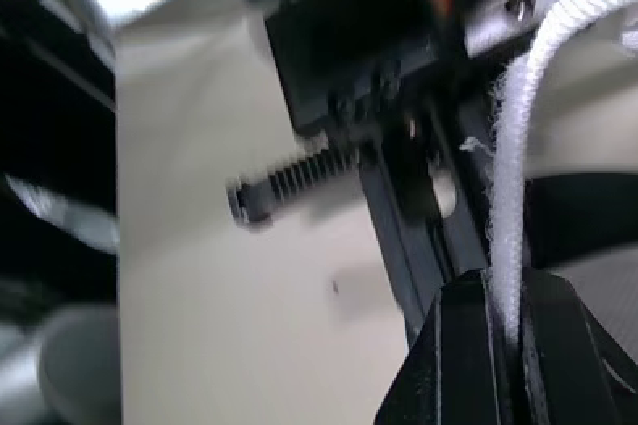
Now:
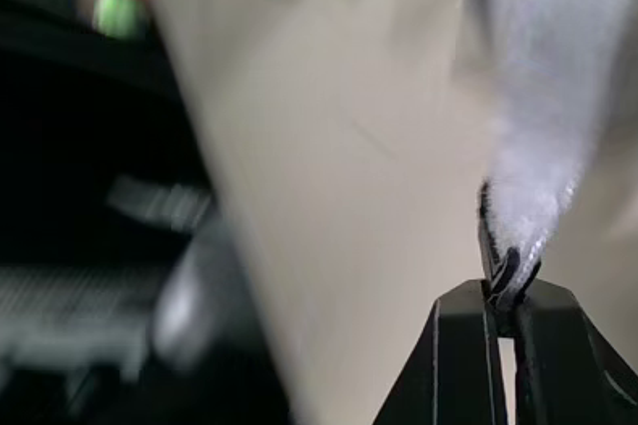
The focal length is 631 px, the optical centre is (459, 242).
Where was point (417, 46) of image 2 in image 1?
[315, 355]
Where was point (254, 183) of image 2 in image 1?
[132, 391]
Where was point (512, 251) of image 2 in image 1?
moved
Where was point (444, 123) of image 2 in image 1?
out of view
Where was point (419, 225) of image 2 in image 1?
out of view
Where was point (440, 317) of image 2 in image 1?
on the gripper
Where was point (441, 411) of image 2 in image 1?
on the gripper
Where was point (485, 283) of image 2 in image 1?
on the gripper
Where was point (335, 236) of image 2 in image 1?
out of view
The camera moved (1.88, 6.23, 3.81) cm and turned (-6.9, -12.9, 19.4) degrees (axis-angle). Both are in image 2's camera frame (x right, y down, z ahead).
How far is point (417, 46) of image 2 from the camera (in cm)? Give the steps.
In image 1: (315, 355)
Lens distortion: small
Corrected for the turn = (315, 355) rotated by (6.9, 12.9, -19.4) degrees = (489, 294)
Parallax in y = 294 - 46 = 248 px
Pixels from centre = 294 - 242 = 52 px
Depth = (focal length * move down - pixels from centre * move ahead) / parallax = (631 * 6.23 - 52 * 3.81) / 248 = (3931.13 - 198.12) / 248 = 3733.01 / 248 = 15.1 cm
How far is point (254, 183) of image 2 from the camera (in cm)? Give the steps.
In image 1: (132, 391)
Lens distortion: small
Corrected for the turn = (132, 391) rotated by (6.9, 12.9, -19.4) degrees = (347, 373)
Parallax in y = 373 - 183 = 190 px
Pixels from centre = 373 - 242 = 131 px
Depth = (focal length * move down - pixels from centre * move ahead) / parallax = (631 * 6.23 - 131 * 3.81) / 190 = (3931.13 - 499.11) / 190 = 3432.02 / 190 = 18.1 cm
